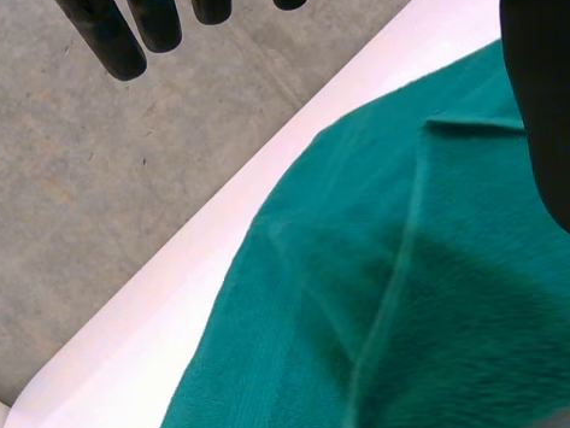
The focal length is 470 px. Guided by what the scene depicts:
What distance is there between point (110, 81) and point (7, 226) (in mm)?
222

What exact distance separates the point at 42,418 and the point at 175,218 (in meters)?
0.278

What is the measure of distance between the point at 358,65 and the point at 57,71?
38.2cm

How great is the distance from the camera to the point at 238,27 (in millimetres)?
624

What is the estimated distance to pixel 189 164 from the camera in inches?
25.76

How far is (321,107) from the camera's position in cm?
60.9

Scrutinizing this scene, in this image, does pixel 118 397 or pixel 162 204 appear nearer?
pixel 118 397

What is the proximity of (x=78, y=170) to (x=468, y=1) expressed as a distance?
513 millimetres

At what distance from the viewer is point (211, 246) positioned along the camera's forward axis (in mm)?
535

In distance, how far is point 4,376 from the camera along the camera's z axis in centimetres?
65.2

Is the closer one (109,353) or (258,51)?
(109,353)

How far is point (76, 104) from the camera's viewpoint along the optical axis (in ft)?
1.939

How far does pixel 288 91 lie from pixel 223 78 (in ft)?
0.310

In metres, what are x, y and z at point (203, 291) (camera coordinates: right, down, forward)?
(-0.079, 0.074, 0.464)

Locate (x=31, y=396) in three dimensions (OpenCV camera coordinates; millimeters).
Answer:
(-318, 228, 615)

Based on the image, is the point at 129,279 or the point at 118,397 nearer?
the point at 118,397

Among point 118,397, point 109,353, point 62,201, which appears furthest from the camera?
point 62,201

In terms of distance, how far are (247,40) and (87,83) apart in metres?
0.214

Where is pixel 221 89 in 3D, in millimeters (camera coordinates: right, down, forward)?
(-87, -170, 640)

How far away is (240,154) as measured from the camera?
0.672m

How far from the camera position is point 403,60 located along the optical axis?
1.694 feet

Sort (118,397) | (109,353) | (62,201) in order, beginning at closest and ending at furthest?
1. (118,397)
2. (109,353)
3. (62,201)

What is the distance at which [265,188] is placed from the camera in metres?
0.540
